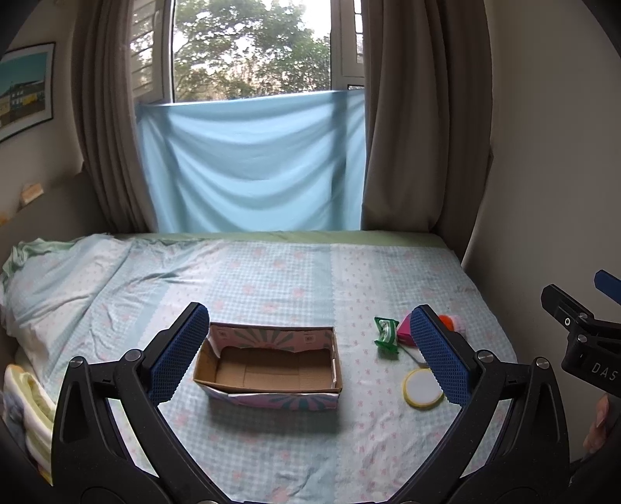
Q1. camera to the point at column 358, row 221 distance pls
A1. About 117.5 cm.

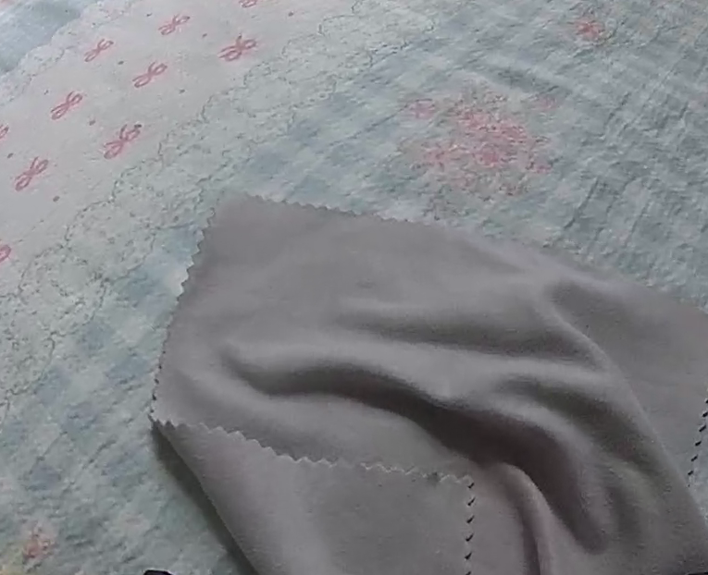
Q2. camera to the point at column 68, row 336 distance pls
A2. About 12.6 cm.

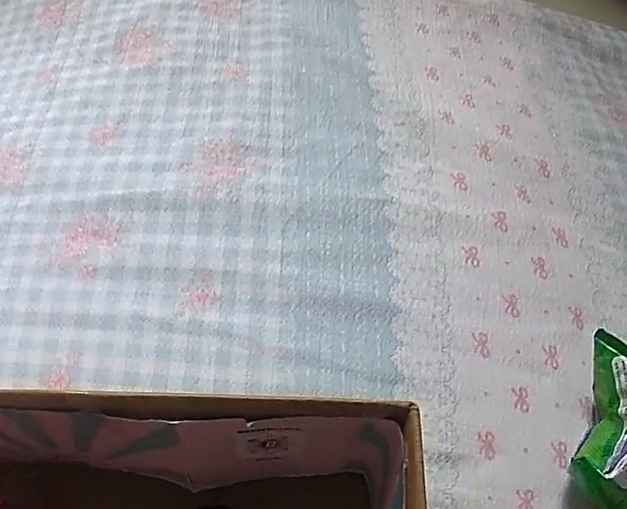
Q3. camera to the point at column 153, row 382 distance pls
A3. About 30.0 cm.

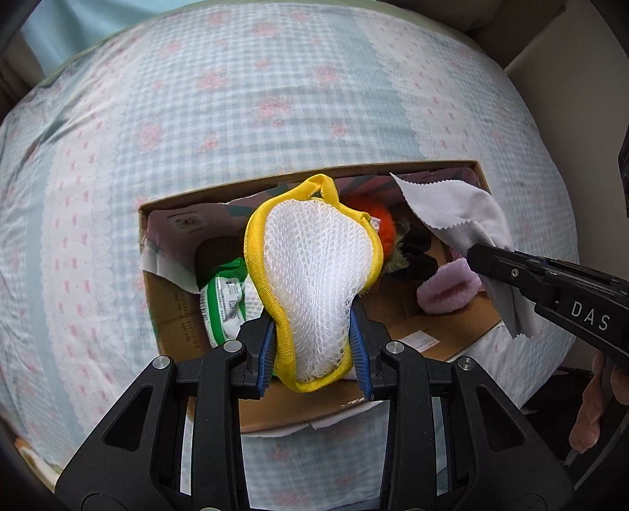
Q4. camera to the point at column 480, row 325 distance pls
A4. About 18.0 cm.

